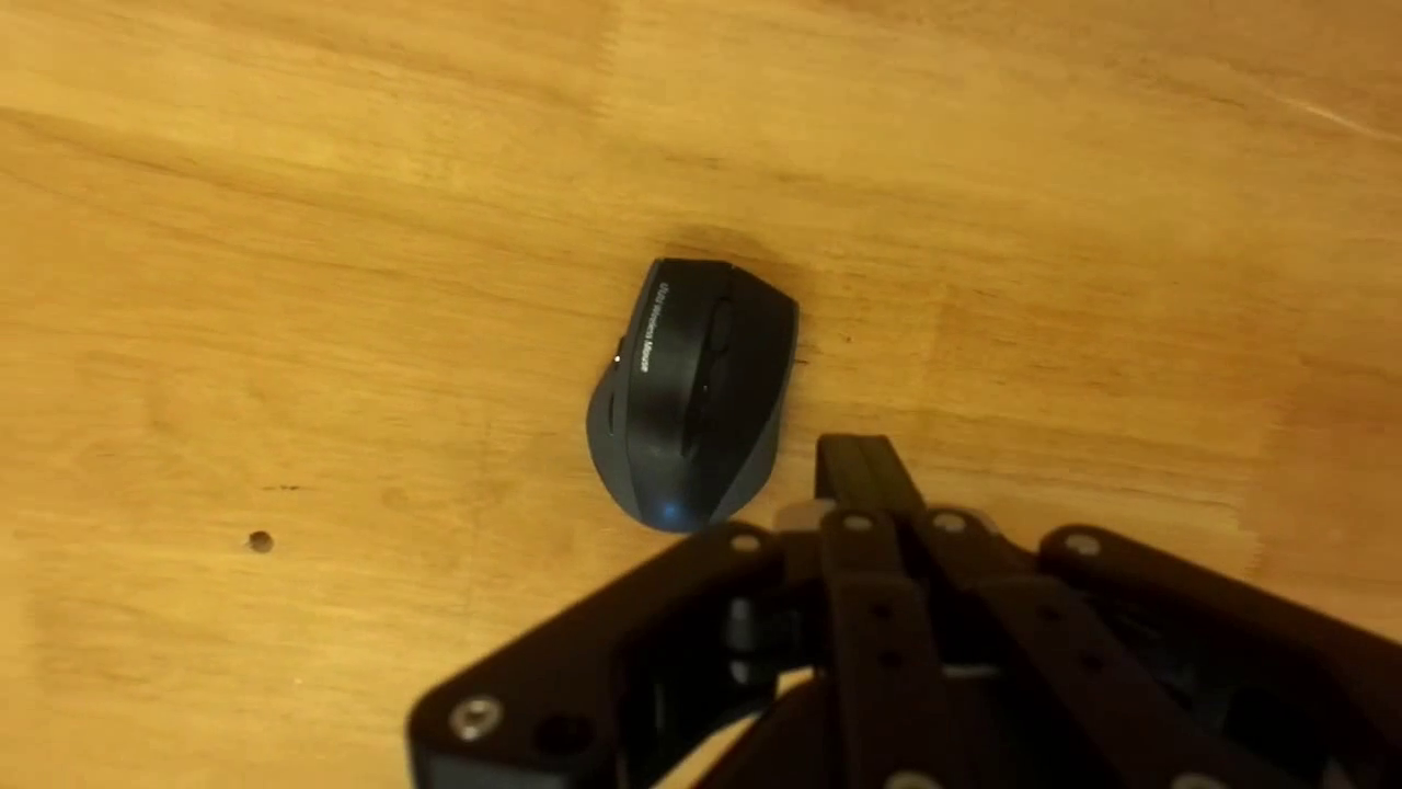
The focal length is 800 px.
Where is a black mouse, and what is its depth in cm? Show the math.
Pixel: (688, 396)
Edges: (641, 522), (753, 275)
Apparent size = √((753 - 641)² + (522 - 275)²) = 271 px
Physical size ≈ 9.3 cm
Depth = focal length × physical size / apparent size = 800 × 9.3 / 271 = 27.5 cm
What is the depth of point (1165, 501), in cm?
32.1
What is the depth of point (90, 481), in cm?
29.5
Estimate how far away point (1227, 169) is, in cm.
27.8
